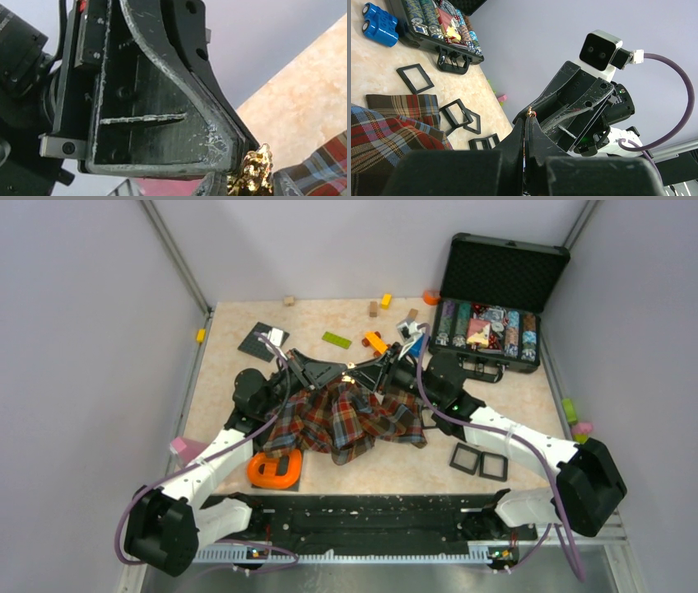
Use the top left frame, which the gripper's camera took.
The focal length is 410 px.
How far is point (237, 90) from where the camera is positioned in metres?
0.779

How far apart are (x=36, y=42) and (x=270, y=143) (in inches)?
16.07

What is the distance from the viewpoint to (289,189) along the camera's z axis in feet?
0.382

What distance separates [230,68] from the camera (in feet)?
2.485

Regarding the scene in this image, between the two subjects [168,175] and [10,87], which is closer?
[168,175]

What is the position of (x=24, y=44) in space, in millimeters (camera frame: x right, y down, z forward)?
(-86, -31, 268)

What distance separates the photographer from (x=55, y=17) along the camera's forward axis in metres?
0.665

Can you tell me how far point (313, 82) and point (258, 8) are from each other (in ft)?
0.593

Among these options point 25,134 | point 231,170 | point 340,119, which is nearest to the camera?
point 231,170

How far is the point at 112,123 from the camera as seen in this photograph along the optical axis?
0.645 feet

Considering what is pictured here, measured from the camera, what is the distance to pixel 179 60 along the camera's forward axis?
18.6 centimetres

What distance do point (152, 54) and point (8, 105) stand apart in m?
0.128

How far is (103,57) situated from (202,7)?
2.46 inches

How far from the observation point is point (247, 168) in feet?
0.454

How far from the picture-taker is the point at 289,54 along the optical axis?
2.527 ft

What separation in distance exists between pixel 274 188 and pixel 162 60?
0.076 meters

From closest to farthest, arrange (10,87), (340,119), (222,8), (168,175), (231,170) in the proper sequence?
1. (231,170)
2. (168,175)
3. (10,87)
4. (340,119)
5. (222,8)

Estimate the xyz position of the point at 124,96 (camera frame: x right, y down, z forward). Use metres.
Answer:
(-0.022, 0.000, 0.202)

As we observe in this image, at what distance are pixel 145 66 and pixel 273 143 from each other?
432mm

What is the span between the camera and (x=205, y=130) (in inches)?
6.12

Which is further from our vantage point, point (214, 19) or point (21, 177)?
point (214, 19)

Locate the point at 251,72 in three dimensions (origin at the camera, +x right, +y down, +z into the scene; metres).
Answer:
(0.149, -0.048, 0.770)
